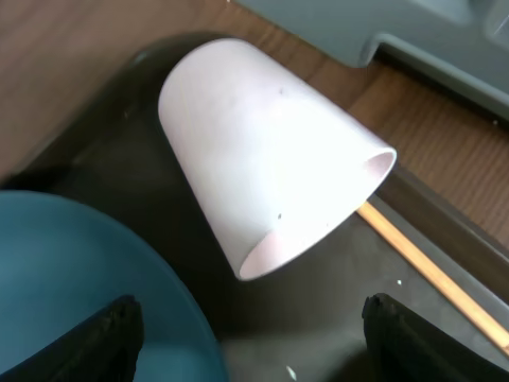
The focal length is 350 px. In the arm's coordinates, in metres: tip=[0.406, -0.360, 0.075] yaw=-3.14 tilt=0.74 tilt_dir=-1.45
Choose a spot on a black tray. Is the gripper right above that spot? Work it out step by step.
Black tray: at (284, 317)
Going straight down, the gripper lands at: (264, 304)
Gap right in the picture ~ 0.010 m
Gap up in the picture ~ -0.006 m
Picture right, in the arm's axes = (cos(yaw), sin(yaw)) = (cos(-3.14), sin(-3.14)) = (-1.000, -0.002)
Picture up, in the arm's axes = (-sin(yaw), cos(yaw)) = (0.002, -1.000)
Move = gap right * picture right + gap up * picture up = 0.010 * (-1.000, -0.002) + (-0.006) * (0.002, -1.000) = (-0.010, 0.006) m
Target = tip + move = (0.406, -0.360) + (-0.010, 0.006) = (0.396, -0.354) m
Length of the move = sqrt((-0.010)**2 + 0.006**2) = 0.012 m
Lined up (within 0.02 m)? 0.012 < 0.02, so yes
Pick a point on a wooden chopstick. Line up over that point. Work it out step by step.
Wooden chopstick: at (444, 284)
Going straight down, the gripper lands at: (264, 304)
Gap right in the picture ~ 0.083 m
Gap up in the picture ~ 0.010 m
Picture right, in the arm's axes = (cos(yaw), sin(yaw)) = (cos(-3.14), sin(-3.14)) = (-1.000, -0.002)
Picture up, in the arm's axes = (-sin(yaw), cos(yaw)) = (0.002, -1.000)
Move = gap right * picture right + gap up * picture up = 0.083 * (-1.000, -0.002) + 0.010 * (0.002, -1.000) = (-0.083, -0.010) m
Target = tip + move = (0.406, -0.360) + (-0.083, -0.010) = (0.323, -0.370) m
Length of the move = sqrt((-0.083)**2 + (-0.010)**2) = 0.084 m
Lined up before moving (within 0.02 m)? 0.084 >= 0.02, so no
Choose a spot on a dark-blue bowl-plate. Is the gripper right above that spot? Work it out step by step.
Dark-blue bowl-plate: at (25, 260)
Going straight down, the gripper lands at: (264, 304)
Gap right in the picture ~ -0.114 m
Gap up in the picture ~ 0.019 m
Picture right, in the arm's axes = (cos(yaw), sin(yaw)) = (cos(-3.14), sin(-3.14)) = (-1.000, -0.002)
Picture up, in the arm's axes = (-sin(yaw), cos(yaw)) = (0.002, -1.000)
Move = gap right * picture right + gap up * picture up = -0.114 * (-1.000, -0.002) + 0.019 * (0.002, -1.000) = (0.114, -0.019) m
Target = tip + move = (0.406, -0.360) + (0.114, -0.019) = (0.520, -0.379) m
Length of the move = sqrt(0.114**2 + (-0.019)**2) = 0.116 m
Lined up (within 0.02 m)? 0.116 >= 0.02, so no
